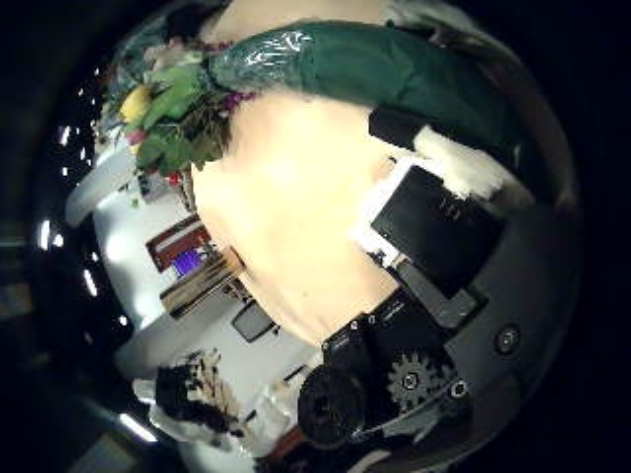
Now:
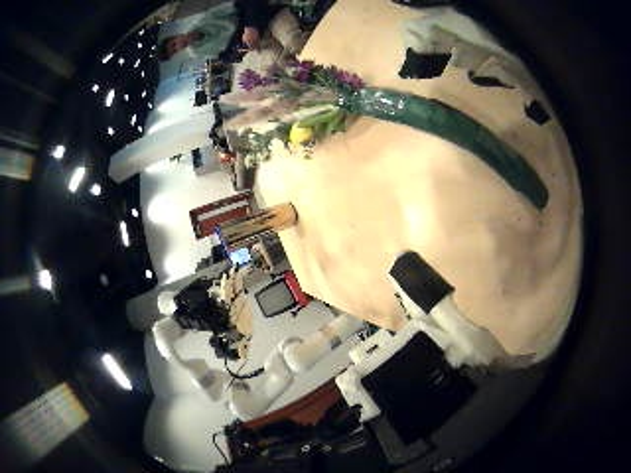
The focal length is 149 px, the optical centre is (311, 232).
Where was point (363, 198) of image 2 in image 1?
[311, 271]
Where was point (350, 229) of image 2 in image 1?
[303, 295]
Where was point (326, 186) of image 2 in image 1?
[262, 243]
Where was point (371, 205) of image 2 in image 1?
[323, 281]
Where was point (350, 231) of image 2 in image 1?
[303, 296]
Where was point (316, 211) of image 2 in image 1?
[260, 266]
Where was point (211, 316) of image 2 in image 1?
[190, 405]
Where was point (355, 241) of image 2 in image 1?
[313, 306]
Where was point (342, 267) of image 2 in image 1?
[306, 320]
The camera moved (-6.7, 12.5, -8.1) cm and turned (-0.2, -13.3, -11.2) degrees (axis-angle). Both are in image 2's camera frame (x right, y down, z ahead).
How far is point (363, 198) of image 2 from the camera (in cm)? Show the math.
Match in image 1: (311, 271)
Lens distortion: small
Corrected for the turn = (311, 271) rotated by (0.2, 13.3, 11.2) degrees = (338, 274)
Shift in y = 274 − 198 = 76 px
Pixels from centre = 274 − 232 = 42 px
Depth = (focal length × move down − pixels from centre × move ahead) / shift = (149 × 12.5 − 42 × (-8.1)) / 76 = (1862.5 − (-340.2)) / 76 = 2202.7 / 76 = 29.0 cm
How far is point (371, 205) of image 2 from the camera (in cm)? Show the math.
Match in image 1: (323, 281)
Lens distortion: small
Corrected for the turn = (323, 281) rotated by (0.2, 13.3, 11.2) degrees = (349, 287)
Shift in y = 287 − 205 = 82 px
Pixels from centre = 287 − 232 = 55 px
Depth = (focal length × move down − pixels from centre × move ahead) / shift = (149 × 12.5 − 55 × (-8.1)) / 82 = (1862.5 − (-445.5)) / 82 = 2308 / 82 = 28.1 cm
